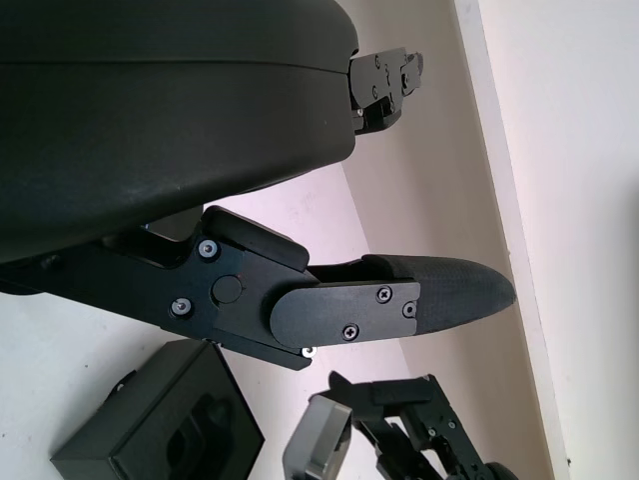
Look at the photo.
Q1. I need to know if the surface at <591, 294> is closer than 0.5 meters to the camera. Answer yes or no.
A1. no

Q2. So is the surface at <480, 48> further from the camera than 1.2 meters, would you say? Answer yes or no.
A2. no

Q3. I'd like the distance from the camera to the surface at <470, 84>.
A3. approx. 0.554 meters

